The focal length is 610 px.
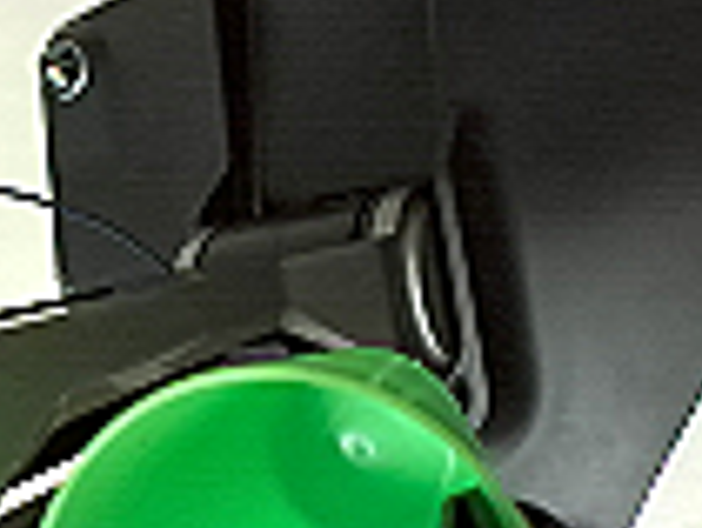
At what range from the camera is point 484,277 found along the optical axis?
0.387 m

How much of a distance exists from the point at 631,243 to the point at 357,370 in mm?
278

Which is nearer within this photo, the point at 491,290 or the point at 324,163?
the point at 491,290

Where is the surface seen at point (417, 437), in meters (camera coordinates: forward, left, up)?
(0.148, -0.017, -0.043)

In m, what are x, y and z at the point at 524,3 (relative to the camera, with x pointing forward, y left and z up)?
(0.382, -0.113, 0.170)

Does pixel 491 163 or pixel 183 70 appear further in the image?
pixel 183 70

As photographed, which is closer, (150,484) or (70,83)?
(150,484)

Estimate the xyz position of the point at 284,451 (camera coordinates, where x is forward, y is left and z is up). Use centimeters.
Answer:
(16.4, 1.7, -5.0)

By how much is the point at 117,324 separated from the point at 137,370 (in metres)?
0.020

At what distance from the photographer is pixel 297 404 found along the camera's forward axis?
0.160 m

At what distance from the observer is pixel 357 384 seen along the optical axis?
0.125m

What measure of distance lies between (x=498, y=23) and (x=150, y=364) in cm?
30.8

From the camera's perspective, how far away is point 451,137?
1.237 feet

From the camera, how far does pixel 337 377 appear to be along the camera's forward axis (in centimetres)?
12.7

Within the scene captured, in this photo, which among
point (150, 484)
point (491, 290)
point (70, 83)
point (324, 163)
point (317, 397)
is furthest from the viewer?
point (70, 83)

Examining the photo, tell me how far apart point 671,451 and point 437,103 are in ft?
0.915

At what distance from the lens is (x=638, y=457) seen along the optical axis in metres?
0.352

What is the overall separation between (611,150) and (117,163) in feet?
1.427

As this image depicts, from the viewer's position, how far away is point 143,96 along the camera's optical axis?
56.0 centimetres

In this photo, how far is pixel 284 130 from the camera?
52.5 cm

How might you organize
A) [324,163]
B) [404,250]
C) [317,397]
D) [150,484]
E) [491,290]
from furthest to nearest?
1. [324,163]
2. [491,290]
3. [404,250]
4. [317,397]
5. [150,484]

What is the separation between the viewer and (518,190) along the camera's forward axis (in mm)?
380

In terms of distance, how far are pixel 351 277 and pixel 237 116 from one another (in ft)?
0.907
